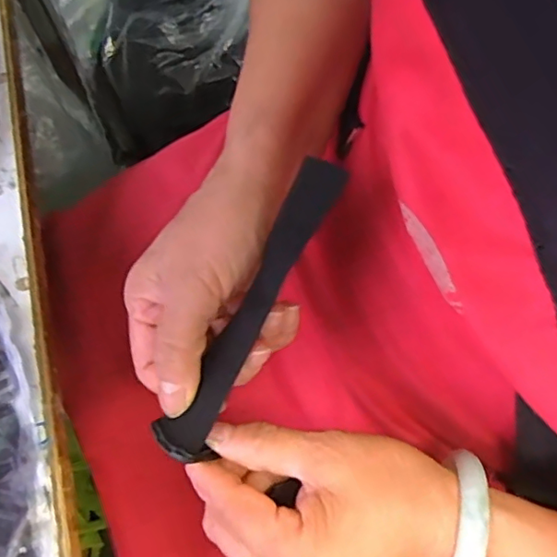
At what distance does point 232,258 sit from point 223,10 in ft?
2.147

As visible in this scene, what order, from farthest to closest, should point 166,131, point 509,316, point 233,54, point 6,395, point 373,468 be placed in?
1. point 166,131
2. point 233,54
3. point 6,395
4. point 373,468
5. point 509,316

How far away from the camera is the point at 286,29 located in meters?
0.308

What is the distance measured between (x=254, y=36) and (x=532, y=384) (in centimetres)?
22.7

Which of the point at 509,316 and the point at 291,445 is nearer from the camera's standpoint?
the point at 509,316

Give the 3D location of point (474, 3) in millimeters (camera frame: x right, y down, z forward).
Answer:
(66, -93, 192)

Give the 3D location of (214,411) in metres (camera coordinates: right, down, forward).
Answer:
(-0.029, 0.059, 0.254)

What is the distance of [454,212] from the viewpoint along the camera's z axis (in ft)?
0.724

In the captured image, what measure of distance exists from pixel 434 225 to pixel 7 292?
0.268 meters

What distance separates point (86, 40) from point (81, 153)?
293 millimetres

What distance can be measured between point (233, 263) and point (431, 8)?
0.418 feet

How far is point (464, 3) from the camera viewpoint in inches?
7.70

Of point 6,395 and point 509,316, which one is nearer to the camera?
point 509,316

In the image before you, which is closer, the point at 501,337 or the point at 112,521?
the point at 501,337

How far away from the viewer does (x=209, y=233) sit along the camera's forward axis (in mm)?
256

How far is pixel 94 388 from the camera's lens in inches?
18.13

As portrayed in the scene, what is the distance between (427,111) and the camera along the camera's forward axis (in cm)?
22.5

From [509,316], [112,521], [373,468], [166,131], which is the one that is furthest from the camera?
[166,131]

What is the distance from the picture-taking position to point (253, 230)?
25.7cm

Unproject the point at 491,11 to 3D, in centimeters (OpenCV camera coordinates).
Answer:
(7.0, -8.8, 18.9)

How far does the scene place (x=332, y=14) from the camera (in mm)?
314

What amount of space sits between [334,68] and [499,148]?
136 mm

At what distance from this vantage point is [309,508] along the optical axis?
23.5 centimetres
